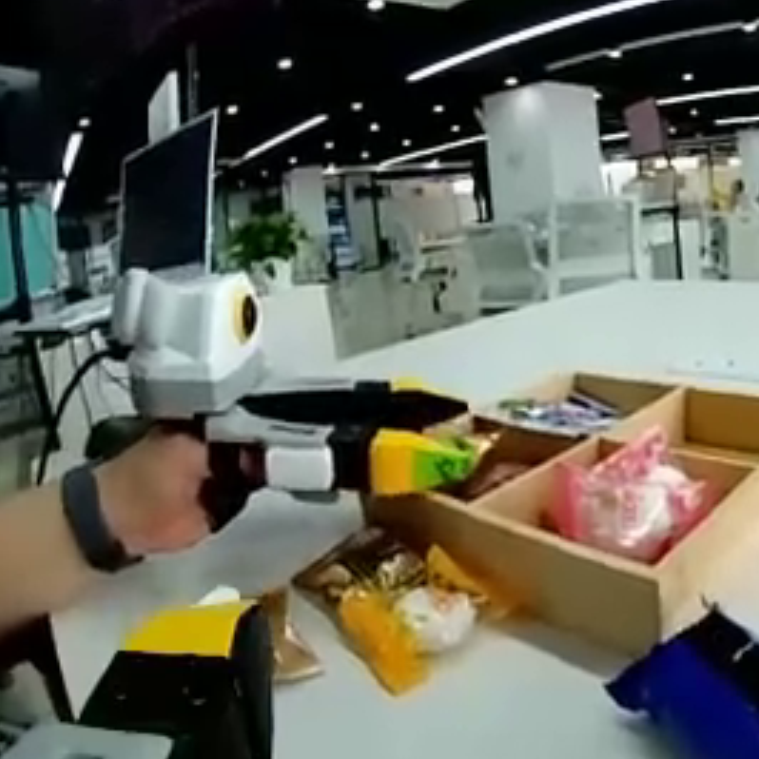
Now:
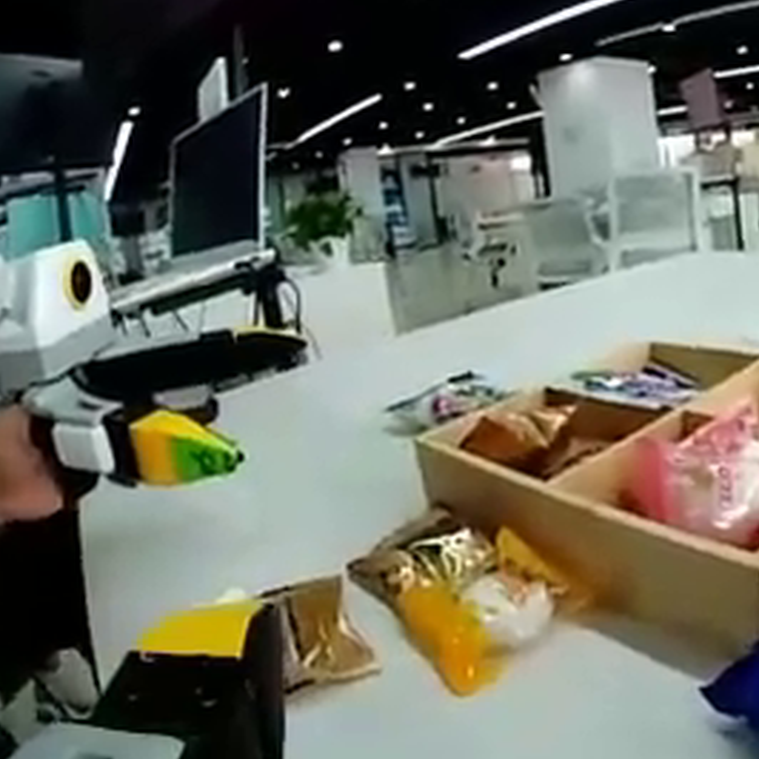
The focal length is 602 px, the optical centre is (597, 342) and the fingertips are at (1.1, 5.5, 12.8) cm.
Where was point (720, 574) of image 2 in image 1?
[623, 586]
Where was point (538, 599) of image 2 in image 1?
[461, 607]
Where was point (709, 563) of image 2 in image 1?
[613, 576]
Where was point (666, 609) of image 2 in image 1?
[575, 617]
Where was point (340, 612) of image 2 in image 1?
[286, 620]
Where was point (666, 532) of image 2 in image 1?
[576, 548]
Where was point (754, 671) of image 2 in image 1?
[651, 671]
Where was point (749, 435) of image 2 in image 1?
[655, 461]
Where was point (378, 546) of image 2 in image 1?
[319, 561]
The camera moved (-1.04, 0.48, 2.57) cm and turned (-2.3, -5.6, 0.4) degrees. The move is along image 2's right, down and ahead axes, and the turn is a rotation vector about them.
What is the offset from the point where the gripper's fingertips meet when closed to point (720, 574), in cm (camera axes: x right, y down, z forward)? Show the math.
In image 1: (623, 586)
Lens distortion: too large to triangulate
Depth ≈ 18.3 cm
Right of the camera ≈ 4.0 cm
Down from the camera ≈ 7.6 cm
From the fingertips = (right, down, depth) - fingertips = (4.0, 7.6, 18.3) - (1.1, 5.5, 12.8) = (2.9, 2.1, 5.5) cm
Between the fingers? no
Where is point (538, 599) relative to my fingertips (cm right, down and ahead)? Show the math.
In image 1: (461, 607)
Lens distortion: too large to triangulate
Depth ≈ 21.1 cm
Right of the camera ≈ -2.2 cm
Down from the camera ≈ 9.7 cm
From the fingertips = (right, down, depth) - fingertips = (-2.2, 9.7, 21.1) - (1.1, 5.5, 12.8) = (-3.3, 4.2, 8.3) cm
Between the fingers? no
